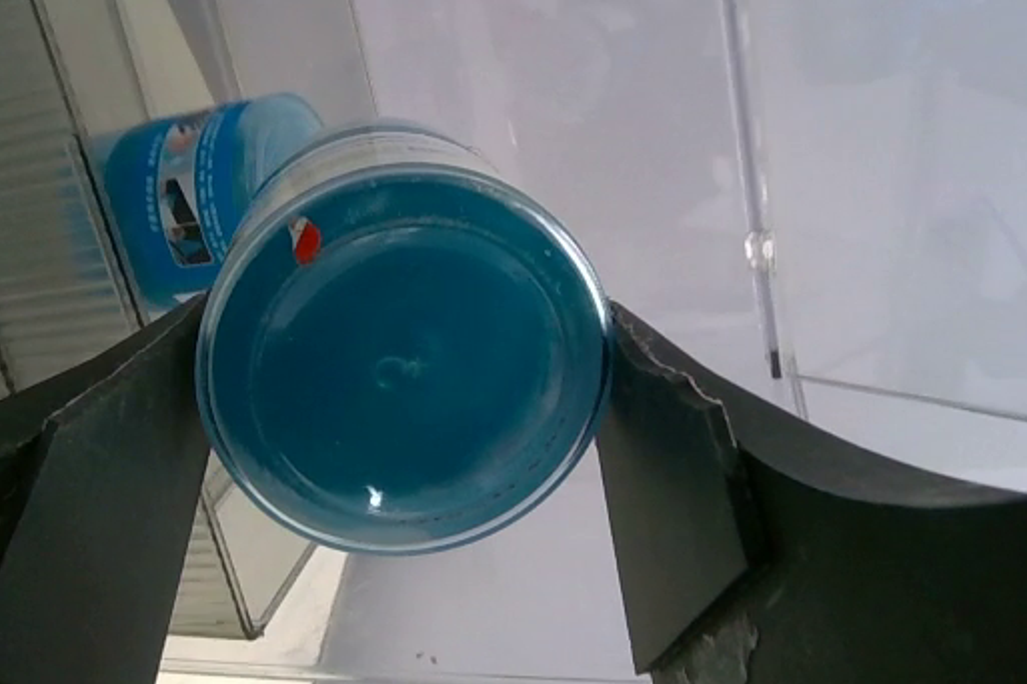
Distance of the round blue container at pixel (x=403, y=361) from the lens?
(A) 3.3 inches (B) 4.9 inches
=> B
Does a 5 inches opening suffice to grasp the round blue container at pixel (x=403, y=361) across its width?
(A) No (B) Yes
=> B
